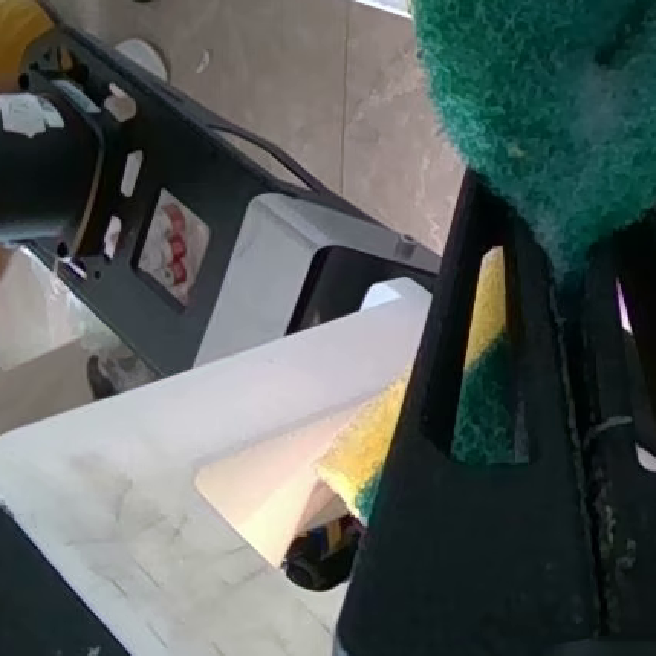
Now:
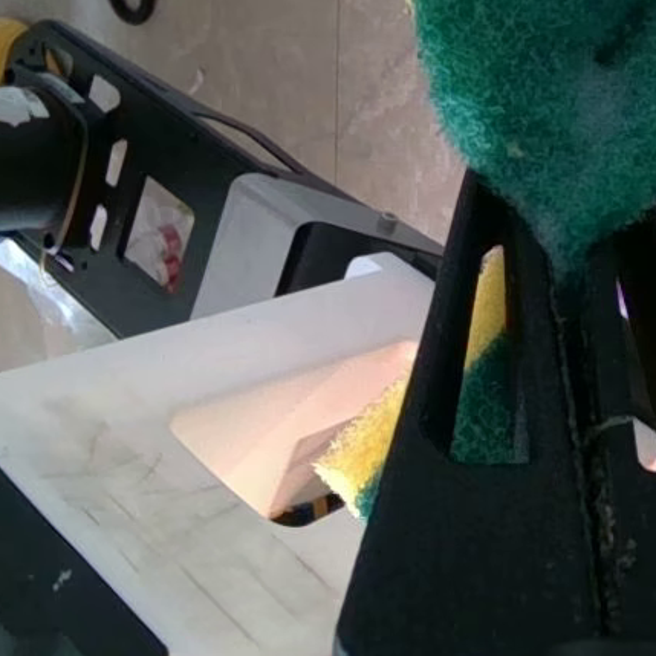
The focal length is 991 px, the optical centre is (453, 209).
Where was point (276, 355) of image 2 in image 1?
[298, 399]
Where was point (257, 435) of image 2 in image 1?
[278, 481]
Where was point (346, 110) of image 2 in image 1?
[354, 96]
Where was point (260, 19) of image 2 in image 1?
[268, 1]
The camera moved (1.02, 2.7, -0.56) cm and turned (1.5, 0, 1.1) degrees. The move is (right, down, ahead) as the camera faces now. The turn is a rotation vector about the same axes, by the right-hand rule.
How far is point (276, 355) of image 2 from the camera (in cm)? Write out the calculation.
Same point in image 1: (298, 399)
Lens distortion: small
Corrected for the turn = (298, 399) rotated by (-1.5, 0, -1.1) degrees = (301, 429)
Parallax in y = 429 − 355 = 74 px
Pixels from centre = 429 − 209 = 220 px
Depth = (focal length × move down − pixels from centre × move ahead) ÷ parallax = (991 × 2.7 − 220 × (-0.56)) ÷ 74 = (2675.7 − (-123.2)) ÷ 74 = 2798.9 ÷ 74 = 37.8 cm
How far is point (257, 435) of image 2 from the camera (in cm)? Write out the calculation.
Same point in image 1: (278, 481)
Lens distortion: small
Corrected for the turn = (278, 481) rotated by (-1.5, 0, -1.1) degrees = (282, 512)
Parallax in y = 512 − 435 = 77 px
Pixels from centre = 512 − 209 = 303 px
Depth = (focal length × move down − pixels from centre × move ahead) ÷ parallax = (991 × 2.7 − 303 × (-0.56)) ÷ 77 = (2675.7 − (-169.68)) ÷ 77 = 2845.38 ÷ 77 = 37.0 cm
